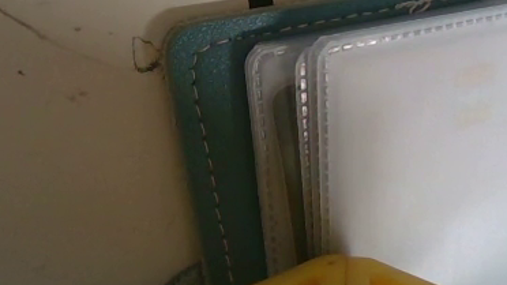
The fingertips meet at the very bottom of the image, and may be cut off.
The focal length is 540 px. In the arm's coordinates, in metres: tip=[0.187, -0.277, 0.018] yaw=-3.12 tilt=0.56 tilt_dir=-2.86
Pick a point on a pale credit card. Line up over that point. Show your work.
Pale credit card: at (446, 153)
Going straight down, the gripper lands at: (312, 252)
Gap right in the picture ≈ 0.020 m
Gap up in the picture ≈ 0.021 m
Picture right, in the arm's axes = (cos(yaw), sin(yaw)) = (cos(-3.12), sin(-3.12)) = (-1.000, -0.022)
Picture up, in the arm's axes = (-sin(yaw), cos(yaw)) = (0.022, -1.000)
Move = gap right × picture right + gap up × picture up = 0.020 × (-1.000, -0.022) + 0.021 × (0.022, -1.000) = (-0.020, -0.021) m
New position = tip + move = (0.187, -0.277) + (-0.020, -0.021) = (0.167, -0.298) m
Length of the move = √((-0.020)² + (-0.021)²) = 0.029 m
Already lined up (within 0.02 m)? 0.029 ≥ 0.02, so no
